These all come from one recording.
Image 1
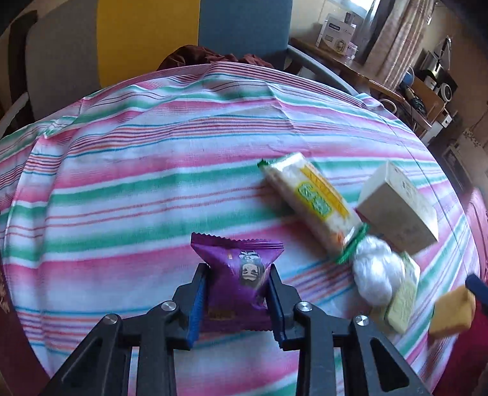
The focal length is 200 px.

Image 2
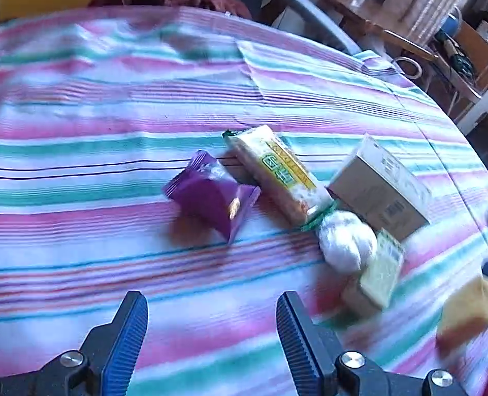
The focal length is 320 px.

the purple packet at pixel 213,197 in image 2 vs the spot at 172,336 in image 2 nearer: spot at 172,336 in image 2
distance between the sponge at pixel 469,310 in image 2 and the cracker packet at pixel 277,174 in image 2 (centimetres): 21.5
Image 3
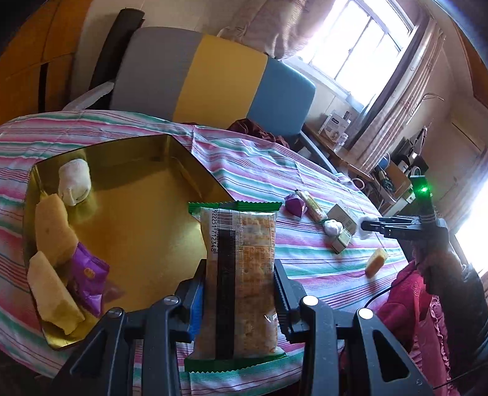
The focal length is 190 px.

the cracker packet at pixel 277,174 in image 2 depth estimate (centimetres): 25.6
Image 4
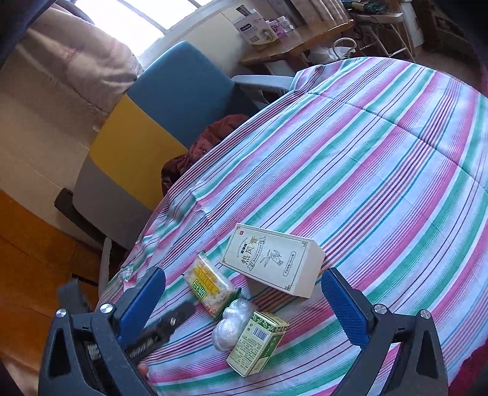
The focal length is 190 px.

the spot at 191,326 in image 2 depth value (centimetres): 17.9
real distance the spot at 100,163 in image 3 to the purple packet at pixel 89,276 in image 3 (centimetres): 22.2
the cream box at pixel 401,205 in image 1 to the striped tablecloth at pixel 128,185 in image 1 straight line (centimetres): 24.6
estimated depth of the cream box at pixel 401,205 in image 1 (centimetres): 14.4
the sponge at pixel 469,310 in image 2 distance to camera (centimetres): 21.9
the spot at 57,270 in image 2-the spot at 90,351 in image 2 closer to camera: spot at 90,351 in image 2
